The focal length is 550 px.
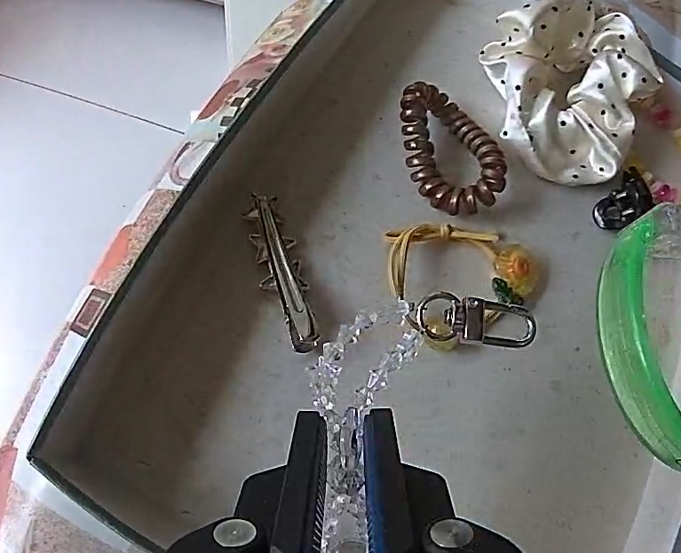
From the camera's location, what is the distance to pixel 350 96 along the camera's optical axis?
0.234 metres

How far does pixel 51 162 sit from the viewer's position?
2.794 ft

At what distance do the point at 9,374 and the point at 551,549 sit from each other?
0.809m

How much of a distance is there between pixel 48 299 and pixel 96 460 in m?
0.719

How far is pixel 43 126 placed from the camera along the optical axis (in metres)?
0.873

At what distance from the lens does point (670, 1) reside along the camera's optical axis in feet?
1.063

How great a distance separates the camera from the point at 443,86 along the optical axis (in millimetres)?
244

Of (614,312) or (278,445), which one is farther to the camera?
(278,445)

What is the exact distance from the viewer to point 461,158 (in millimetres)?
228

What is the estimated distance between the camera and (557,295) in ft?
0.694

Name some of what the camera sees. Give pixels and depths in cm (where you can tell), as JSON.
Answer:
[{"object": "spiked metal hair clip", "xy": [283, 279], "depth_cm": 19.0}, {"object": "yellow cord bracelet", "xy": [432, 247]}, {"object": "tray", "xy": [198, 184], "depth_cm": 17.7}, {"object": "clear crystal bead chain", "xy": [360, 354]}]

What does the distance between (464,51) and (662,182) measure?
0.121 meters

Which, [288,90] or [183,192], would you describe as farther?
[288,90]

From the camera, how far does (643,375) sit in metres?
0.107

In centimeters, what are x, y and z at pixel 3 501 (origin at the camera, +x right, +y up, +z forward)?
(-12.8, -8.4, 16.6)

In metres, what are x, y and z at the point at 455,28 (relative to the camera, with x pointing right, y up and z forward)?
(0.059, 0.129, 0.261)

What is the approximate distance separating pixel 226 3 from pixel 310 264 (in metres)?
0.694

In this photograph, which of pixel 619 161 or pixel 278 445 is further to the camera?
pixel 619 161
